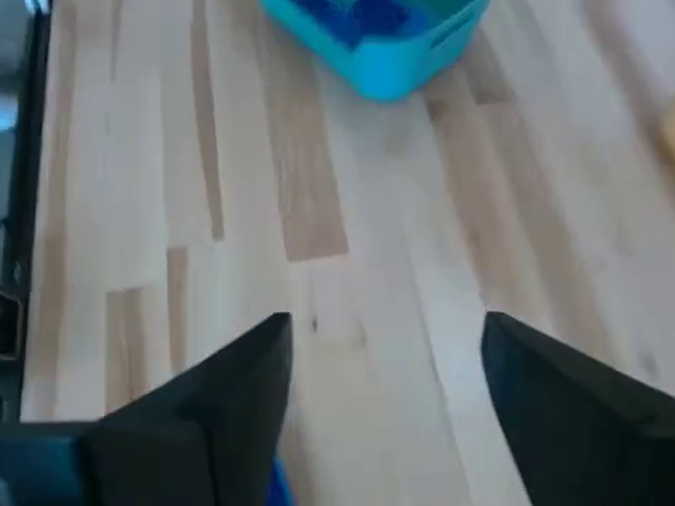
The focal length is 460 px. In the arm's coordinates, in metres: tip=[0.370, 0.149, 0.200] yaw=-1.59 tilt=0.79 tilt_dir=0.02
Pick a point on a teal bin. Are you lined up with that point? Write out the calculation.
Teal bin: pixel (388, 63)
Going straight down, the gripper lands at: (374, 417)
Gap right in the picture ≈ 0.014 m
Gap up in the picture ≈ 0.242 m
Picture right, in the arm's axes = (cos(yaw), sin(yaw)) = (cos(-1.59), sin(-1.59)) = (-0.019, -1.000)
Picture up, in the arm's axes = (-sin(yaw), cos(yaw)) = (1.000, -0.019)
Move = gap right * picture right + gap up * picture up = 0.014 * (-0.019, -1.000) + 0.242 * (1.000, -0.019) = (0.242, -0.019) m
Target = tip + move = (0.370, 0.149) + (0.242, -0.019) = (0.612, 0.130) m
Distance to move = sqrt(0.242^2 + (-0.019)^2) = 0.243 m
Lined up (within 0.02 m)? 0.243 >= 0.02, so no
